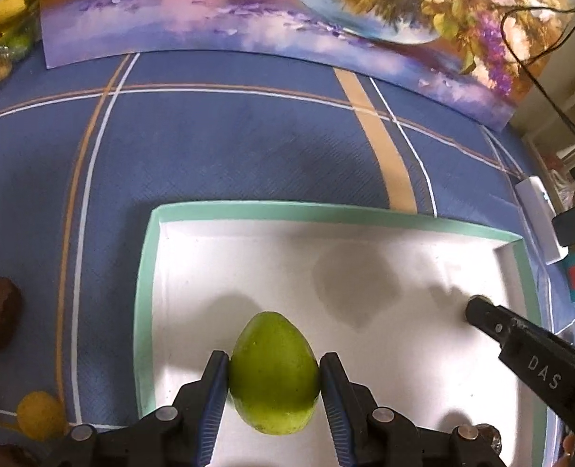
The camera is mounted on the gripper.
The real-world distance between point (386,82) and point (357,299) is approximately 261 millimetres.
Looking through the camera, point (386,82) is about 291 millimetres away.
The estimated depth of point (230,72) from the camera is 221 millimetres.
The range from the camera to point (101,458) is 46 millimetres.
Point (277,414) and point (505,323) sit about 139 millimetres from each other.
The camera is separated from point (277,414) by 92 millimetres.
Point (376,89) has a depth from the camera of 274 millimetres.
